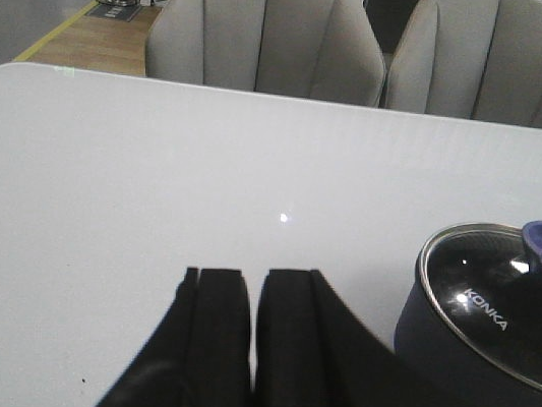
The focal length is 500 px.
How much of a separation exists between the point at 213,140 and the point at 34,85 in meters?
0.283

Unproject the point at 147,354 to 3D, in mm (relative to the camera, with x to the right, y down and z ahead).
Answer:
(-20, 25, 83)

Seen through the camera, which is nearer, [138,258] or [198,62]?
[138,258]

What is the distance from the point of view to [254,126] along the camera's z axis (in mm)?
721

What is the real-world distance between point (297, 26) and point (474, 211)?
562 mm

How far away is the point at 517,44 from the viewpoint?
105.1 cm

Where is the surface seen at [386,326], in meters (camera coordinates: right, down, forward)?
(0.100, 0.106, 0.444)

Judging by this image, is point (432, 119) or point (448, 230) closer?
point (448, 230)

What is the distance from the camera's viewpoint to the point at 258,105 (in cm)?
78.0

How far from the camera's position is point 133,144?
24.78 inches

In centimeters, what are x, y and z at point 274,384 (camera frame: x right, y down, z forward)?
(0.0, 2.9, 8.2)

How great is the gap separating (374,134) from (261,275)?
369mm

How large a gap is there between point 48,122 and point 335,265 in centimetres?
41.3

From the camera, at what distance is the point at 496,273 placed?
14.56 inches

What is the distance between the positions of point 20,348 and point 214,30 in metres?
0.757

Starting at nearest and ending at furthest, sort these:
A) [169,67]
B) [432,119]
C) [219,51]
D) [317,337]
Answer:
1. [317,337]
2. [432,119]
3. [169,67]
4. [219,51]

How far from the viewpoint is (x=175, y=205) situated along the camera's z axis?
1.780 ft

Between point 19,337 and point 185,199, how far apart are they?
0.224 m

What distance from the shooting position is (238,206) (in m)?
0.559

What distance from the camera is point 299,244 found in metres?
0.520

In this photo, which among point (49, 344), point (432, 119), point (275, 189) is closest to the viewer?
point (49, 344)

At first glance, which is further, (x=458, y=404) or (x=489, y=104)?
(x=489, y=104)

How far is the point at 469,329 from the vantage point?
332 millimetres
